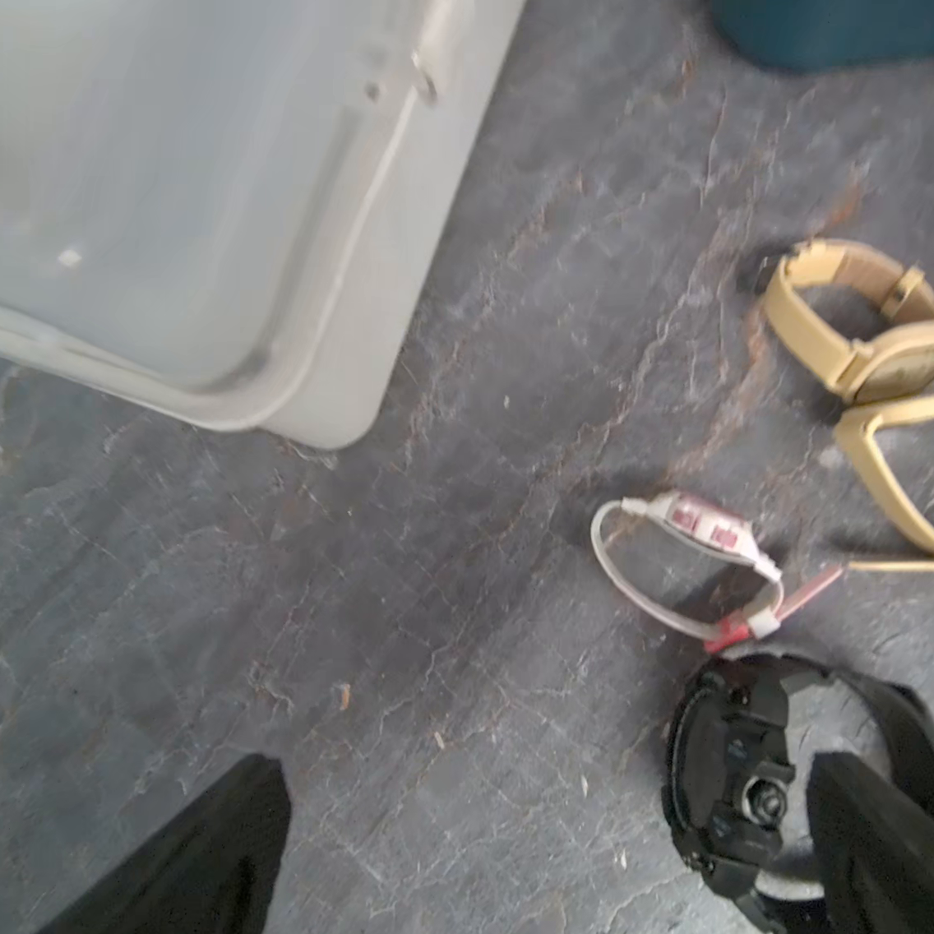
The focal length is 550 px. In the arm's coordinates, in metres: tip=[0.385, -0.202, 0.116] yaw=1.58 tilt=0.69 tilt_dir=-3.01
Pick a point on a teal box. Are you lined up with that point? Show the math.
Teal box: pixel (806, 35)
Where the gripper would land if lowered vertically: (568, 697)
Gap right in the image ~ 0.096 m
Gap up in the image ~ 0.225 m
Image right, in the arm's axes = (cos(yaw), sin(yaw)) = (cos(1.58), sin(1.58)) = (-0.009, 1.000)
Image up, in the arm's axes = (-sin(yaw), cos(yaw)) = (-1.000, -0.009)
Move = gap right * image right + gap up * image up = 0.096 * (-0.009, 1.000) + 0.225 * (-1.000, -0.009) = (-0.226, 0.094) m
Goal = tip + move = (0.385, -0.202) + (-0.226, 0.094) = (0.159, -0.108) m
Length of the move = sqrt((-0.226)**2 + 0.094**2) = 0.245 m
Lined up (within 0.02 m)? 0.245 >= 0.02, so no
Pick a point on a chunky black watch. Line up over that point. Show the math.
Chunky black watch: pixel (729, 765)
Where the gripper would land if lowered vertically: (568, 697)
Gap right in the image ~ 0.045 m
Gap up in the image ~ -0.009 m
Image right, in the arm's axes = (cos(yaw), sin(yaw)) = (cos(1.58), sin(1.58)) = (-0.009, 1.000)
Image up, in the arm's axes = (-sin(yaw), cos(yaw)) = (-1.000, -0.009)
Move = gap right * image right + gap up * image up = 0.045 * (-0.009, 1.000) + (-0.009) * (-1.000, -0.009) = (0.009, 0.045) m
Goal = tip + move = (0.385, -0.202) + (0.009, 0.045) = (0.394, -0.157) m
Length of the move = sqrt(0.009**2 + 0.045**2) = 0.046 m
Lined up to begin with (within 0.02 m)? 0.046 >= 0.02, so no
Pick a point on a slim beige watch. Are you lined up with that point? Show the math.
Slim beige watch: pixel (883, 367)
Where the gripper would land if lowered vertically: (568, 697)
Gap right in the image ~ 0.107 m
Gap up in the image ~ 0.100 m
Image right, in the arm's axes = (cos(yaw), sin(yaw)) = (cos(1.58), sin(1.58)) = (-0.009, 1.000)
Image up, in the arm's axes = (-sin(yaw), cos(yaw)) = (-1.000, -0.009)
Move = gap right * image right + gap up * image up = 0.107 * (-0.009, 1.000) + 0.100 * (-1.000, -0.009) = (-0.101, 0.106) m
Goal = tip + move = (0.385, -0.202) + (-0.101, 0.106) = (0.284, -0.096) m
Length of the move = sqrt((-0.101)**2 + 0.106**2) = 0.146 m
Lined up (within 0.02 m)? 0.146 >= 0.02, so no
